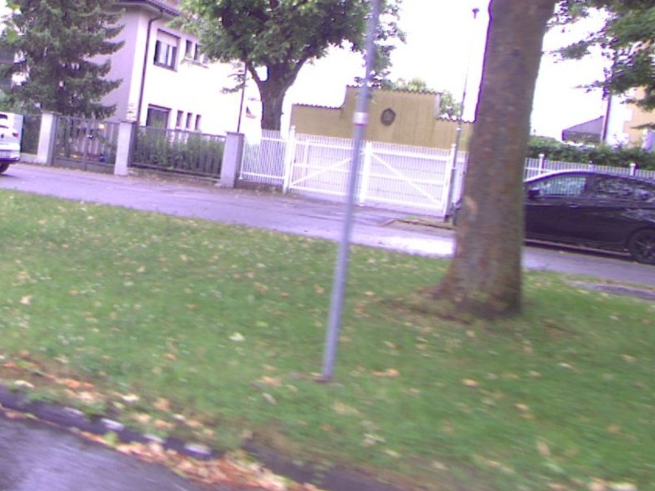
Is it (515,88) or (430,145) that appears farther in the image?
(430,145)

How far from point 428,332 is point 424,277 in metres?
1.70

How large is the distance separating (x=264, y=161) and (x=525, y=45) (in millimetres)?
16632

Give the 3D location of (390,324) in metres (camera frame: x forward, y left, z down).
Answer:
(6.98, -0.47, 0.61)

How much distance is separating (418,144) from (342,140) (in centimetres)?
243

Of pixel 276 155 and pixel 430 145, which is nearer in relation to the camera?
pixel 276 155

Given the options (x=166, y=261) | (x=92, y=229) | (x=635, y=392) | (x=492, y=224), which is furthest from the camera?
(x=92, y=229)

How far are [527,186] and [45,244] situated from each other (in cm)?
480

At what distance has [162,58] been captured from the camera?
33.9 metres

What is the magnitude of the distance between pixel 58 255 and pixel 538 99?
474cm

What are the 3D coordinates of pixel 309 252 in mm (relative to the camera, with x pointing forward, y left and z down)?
(9936, 229, 71)

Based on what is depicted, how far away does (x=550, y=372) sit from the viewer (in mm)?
6398

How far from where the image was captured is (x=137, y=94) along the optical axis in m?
31.8

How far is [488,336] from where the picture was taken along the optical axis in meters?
7.06

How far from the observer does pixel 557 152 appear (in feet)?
71.3

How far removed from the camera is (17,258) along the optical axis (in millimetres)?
7874

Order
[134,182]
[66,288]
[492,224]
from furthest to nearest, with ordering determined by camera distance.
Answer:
[134,182], [492,224], [66,288]

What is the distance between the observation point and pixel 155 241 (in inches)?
360

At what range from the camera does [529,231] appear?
7.53m

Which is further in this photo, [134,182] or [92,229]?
[134,182]

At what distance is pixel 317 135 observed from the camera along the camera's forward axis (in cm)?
2777

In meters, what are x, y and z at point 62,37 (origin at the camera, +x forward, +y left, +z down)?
(26.88, 9.05, -6.86)

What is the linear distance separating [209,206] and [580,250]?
7.26 metres
